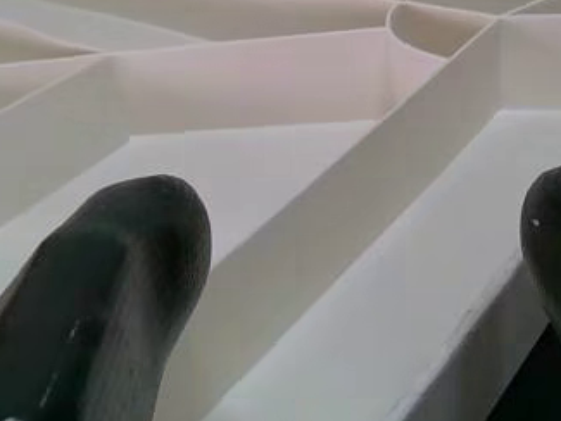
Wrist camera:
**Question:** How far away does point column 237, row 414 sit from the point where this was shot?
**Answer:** 13.3 centimetres

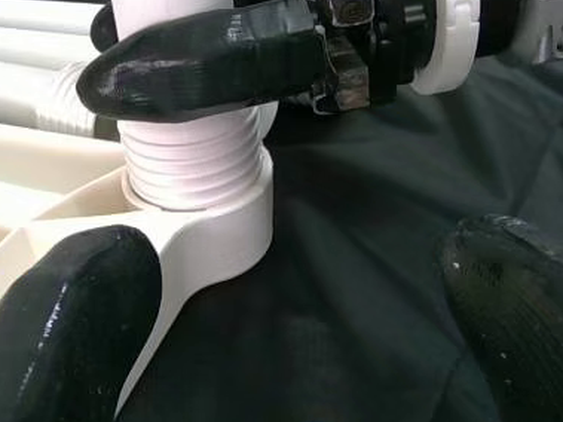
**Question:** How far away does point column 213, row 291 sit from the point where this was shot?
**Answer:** 22.5 centimetres

